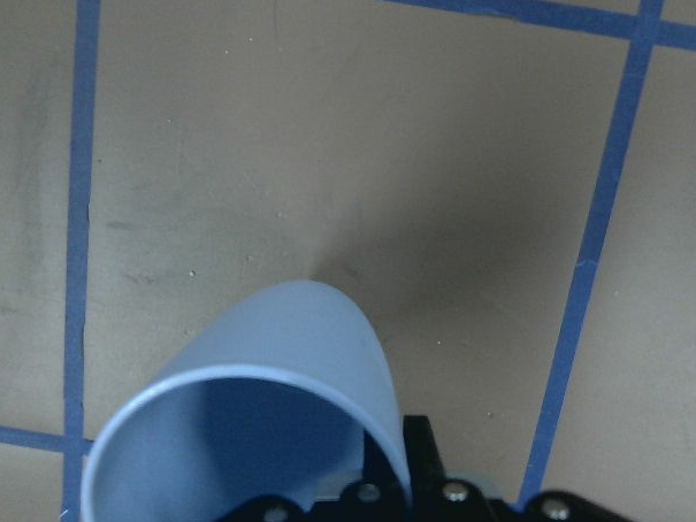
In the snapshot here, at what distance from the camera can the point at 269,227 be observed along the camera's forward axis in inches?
9.80

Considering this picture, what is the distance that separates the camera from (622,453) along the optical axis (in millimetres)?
268

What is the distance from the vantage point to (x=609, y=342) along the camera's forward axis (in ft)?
0.836

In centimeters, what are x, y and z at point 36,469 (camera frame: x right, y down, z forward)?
(-16.4, 11.0, 28.3)

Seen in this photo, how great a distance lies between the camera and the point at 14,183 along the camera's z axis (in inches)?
9.80

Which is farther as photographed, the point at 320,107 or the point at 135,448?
the point at 320,107

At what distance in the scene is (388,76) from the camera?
0.232 m

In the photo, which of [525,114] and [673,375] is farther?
[673,375]

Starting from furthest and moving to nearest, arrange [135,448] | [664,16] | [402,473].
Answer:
[664,16] → [135,448] → [402,473]

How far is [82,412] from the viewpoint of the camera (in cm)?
27.5

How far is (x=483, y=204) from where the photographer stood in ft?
0.796

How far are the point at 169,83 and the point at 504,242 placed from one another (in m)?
0.166

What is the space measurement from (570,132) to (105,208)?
0.214 meters

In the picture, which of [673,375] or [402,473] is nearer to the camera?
[402,473]

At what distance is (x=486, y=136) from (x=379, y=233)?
6.5 cm

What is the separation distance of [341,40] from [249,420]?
160 mm

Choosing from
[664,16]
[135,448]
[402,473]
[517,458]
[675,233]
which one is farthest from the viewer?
[517,458]

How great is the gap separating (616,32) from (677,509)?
9.40 inches

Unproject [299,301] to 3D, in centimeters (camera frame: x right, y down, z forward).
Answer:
(-1.8, 1.5, 19.7)

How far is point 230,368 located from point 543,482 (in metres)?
0.216

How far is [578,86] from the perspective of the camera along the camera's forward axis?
23.0 centimetres

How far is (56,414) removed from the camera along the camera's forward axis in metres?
0.275

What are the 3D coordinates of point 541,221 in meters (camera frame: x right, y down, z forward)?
(0.088, -0.018, 0.243)
